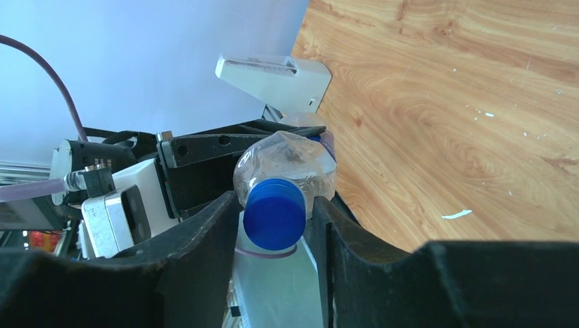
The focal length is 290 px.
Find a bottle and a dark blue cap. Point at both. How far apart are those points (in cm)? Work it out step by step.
Bottle: at (268, 170), depth ≈ 17.4 cm
Dark blue cap: at (274, 215), depth ≈ 13.5 cm
Difference across the image ≈ 2.0 cm
Depth difference = 17.4 - 13.5 = 3.9 cm
Distance = √(difference across the image² + depth difference²) = √(2.0² + 3.9²) = 4.4 cm
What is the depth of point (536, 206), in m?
0.246
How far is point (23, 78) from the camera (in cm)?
61.0
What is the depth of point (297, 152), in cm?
18.2
